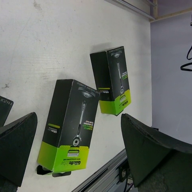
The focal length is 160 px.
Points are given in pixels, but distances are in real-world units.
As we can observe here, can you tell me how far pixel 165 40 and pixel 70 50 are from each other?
23.53 inches

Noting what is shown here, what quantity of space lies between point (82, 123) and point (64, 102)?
6.4cm

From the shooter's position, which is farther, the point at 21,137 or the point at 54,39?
the point at 54,39

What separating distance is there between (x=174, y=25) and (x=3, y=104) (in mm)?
814

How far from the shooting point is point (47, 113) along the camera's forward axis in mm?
333

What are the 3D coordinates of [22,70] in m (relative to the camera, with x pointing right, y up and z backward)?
(-0.139, 0.047, -0.286)

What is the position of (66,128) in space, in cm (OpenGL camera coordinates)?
(-5.8, -6.4, -30.6)

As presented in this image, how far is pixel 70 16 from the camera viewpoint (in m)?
0.376

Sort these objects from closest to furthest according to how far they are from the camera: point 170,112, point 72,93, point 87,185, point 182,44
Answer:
point 72,93, point 87,185, point 182,44, point 170,112

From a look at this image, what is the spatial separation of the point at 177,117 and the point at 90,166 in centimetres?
57.4

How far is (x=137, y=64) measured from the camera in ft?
2.220

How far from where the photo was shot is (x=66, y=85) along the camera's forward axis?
0.324 meters

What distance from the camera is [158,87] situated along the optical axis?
854 millimetres

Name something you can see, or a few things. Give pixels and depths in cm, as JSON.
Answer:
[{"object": "black pack", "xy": [71, 120], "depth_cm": 31.7}, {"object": "table", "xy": [17, 40], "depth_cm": 27.7}]

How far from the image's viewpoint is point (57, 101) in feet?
1.073

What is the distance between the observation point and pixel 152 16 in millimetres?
750

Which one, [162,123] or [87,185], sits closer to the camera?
[87,185]

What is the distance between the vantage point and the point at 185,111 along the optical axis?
79.8cm
